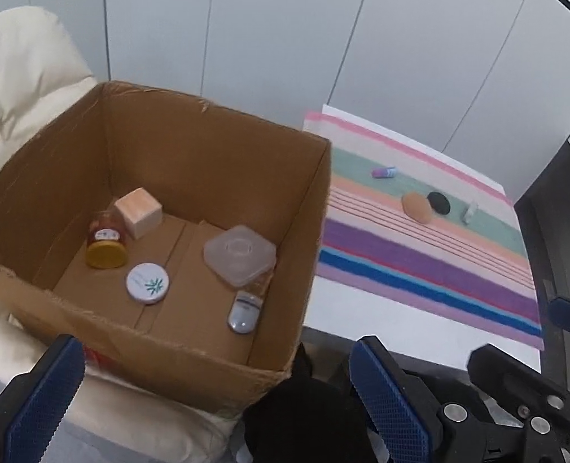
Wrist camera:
- How far back from the lens is the box at <278, 224>? A rough figure will do. It may not be in the frame, in which case answer "None".
- ~50 cm.
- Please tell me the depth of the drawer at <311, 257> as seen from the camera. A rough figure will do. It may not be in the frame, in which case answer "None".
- None
- In this photo, does point <478, 269> lie less than 40 cm from the point the shot was taken from?
- No.
